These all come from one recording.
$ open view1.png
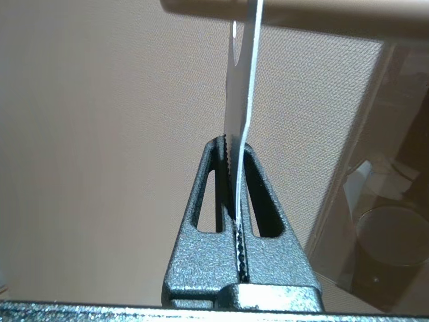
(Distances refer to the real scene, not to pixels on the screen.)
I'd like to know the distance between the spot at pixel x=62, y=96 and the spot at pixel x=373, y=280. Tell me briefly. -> Around 33.6 centimetres.
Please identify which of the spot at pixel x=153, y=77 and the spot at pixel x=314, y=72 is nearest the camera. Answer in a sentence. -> The spot at pixel x=314, y=72 sits closer.
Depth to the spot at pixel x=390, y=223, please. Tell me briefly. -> 15.2 centimetres from the camera.
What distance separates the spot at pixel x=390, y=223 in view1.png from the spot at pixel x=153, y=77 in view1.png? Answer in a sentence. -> My estimate is 18.4 centimetres.
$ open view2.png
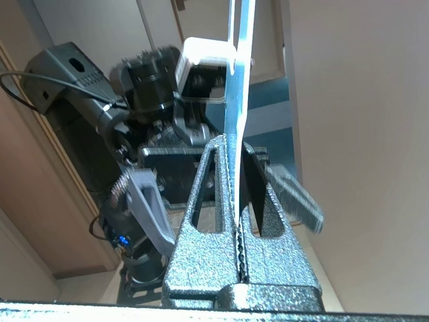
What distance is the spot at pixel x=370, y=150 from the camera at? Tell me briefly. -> Roughly 57.4 centimetres.
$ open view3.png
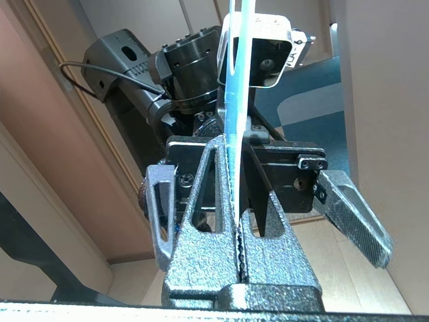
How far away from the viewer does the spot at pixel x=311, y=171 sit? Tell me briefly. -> Maybe 20.4 centimetres.
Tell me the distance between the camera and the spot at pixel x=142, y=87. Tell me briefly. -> Estimated at 36.0 centimetres.
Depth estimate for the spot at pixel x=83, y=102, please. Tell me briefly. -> Roughly 87.8 centimetres.
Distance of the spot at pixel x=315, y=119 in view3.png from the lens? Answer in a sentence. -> The spot at pixel x=315, y=119 in view3.png sits about 197.1 centimetres away.
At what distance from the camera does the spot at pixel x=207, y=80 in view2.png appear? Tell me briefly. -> Approximately 24.0 centimetres.
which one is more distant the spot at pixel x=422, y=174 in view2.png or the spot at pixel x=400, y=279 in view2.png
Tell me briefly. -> Probably the spot at pixel x=400, y=279 in view2.png.
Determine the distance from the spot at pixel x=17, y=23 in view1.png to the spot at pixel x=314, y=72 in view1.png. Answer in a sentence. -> The distance is about 34.6 centimetres.
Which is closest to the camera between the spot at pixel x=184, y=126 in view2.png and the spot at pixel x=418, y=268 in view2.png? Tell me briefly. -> Should be the spot at pixel x=184, y=126 in view2.png.
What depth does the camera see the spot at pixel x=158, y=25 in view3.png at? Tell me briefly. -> Roughly 170.2 centimetres from the viewpoint.
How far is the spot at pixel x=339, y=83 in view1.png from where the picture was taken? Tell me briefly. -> About 14.9 centimetres.
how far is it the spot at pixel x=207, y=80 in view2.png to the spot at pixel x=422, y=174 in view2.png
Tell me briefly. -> roughly 38.0 centimetres
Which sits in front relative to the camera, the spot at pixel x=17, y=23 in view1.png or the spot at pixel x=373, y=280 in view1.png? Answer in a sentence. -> It looks like the spot at pixel x=373, y=280 in view1.png is nearer.
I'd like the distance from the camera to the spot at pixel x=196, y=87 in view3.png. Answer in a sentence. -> The spot at pixel x=196, y=87 in view3.png sits about 26.3 centimetres away.
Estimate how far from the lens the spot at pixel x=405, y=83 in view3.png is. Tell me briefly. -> Estimated at 60.4 centimetres.
